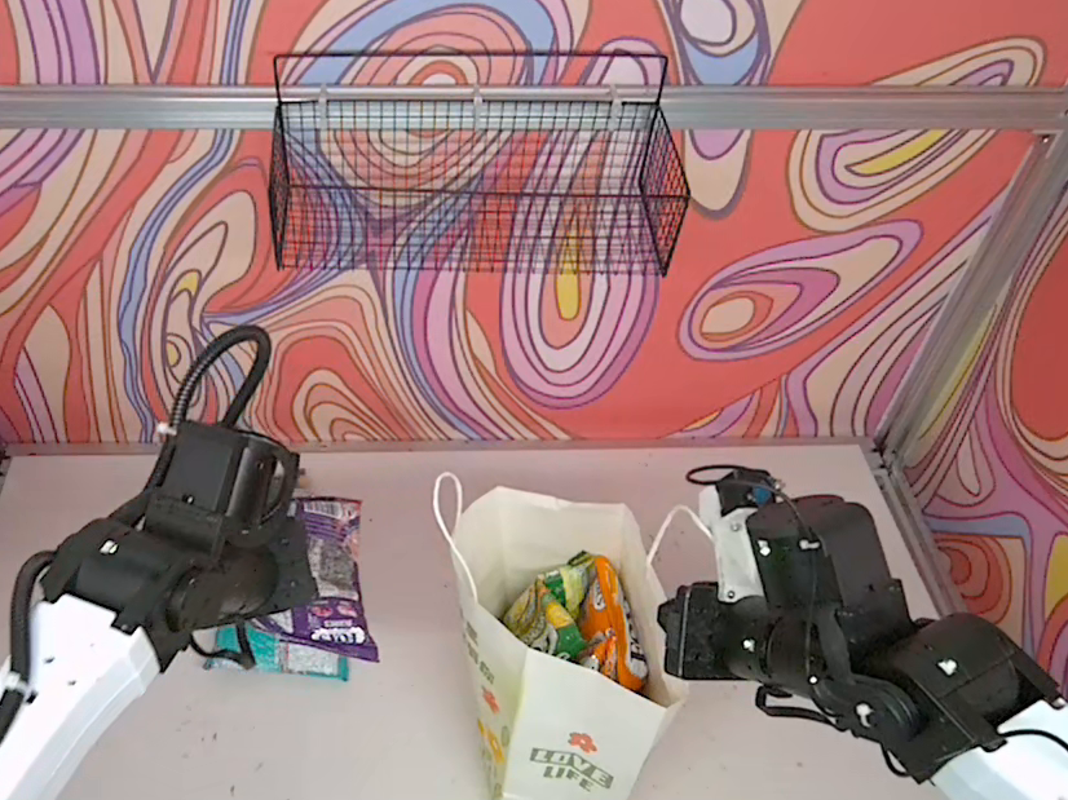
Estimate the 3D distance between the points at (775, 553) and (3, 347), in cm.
95.4
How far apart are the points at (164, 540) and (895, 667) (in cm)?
40.0
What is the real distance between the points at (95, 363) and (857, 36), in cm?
90.1
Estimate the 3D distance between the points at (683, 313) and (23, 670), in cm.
91.4
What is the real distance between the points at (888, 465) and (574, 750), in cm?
75.1
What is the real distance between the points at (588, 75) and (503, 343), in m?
0.324
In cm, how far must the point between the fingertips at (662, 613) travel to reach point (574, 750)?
14.2
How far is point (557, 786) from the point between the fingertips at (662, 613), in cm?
19.4
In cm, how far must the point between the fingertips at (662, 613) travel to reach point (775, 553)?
20.6
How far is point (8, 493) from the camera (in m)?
1.189
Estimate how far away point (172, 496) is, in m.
0.578
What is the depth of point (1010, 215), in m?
1.014
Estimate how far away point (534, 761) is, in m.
0.827
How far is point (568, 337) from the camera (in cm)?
116.2
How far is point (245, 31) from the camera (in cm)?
89.8
